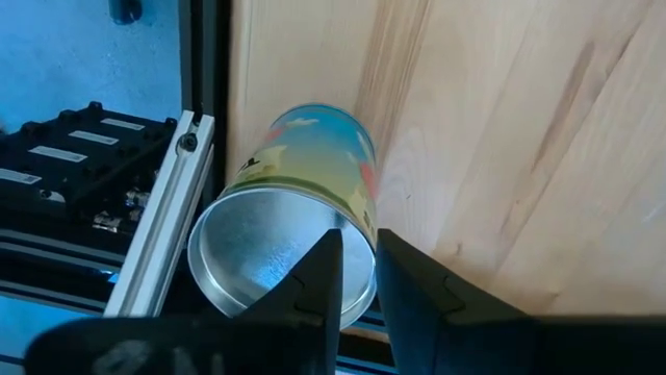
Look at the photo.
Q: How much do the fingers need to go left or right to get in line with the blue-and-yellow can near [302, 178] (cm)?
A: Left by 2 centimetres
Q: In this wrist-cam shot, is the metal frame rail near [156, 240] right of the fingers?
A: No
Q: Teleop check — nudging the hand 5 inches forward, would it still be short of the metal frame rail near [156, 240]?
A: No
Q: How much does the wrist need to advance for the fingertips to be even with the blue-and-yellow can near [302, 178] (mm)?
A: Approximately 8 millimetres
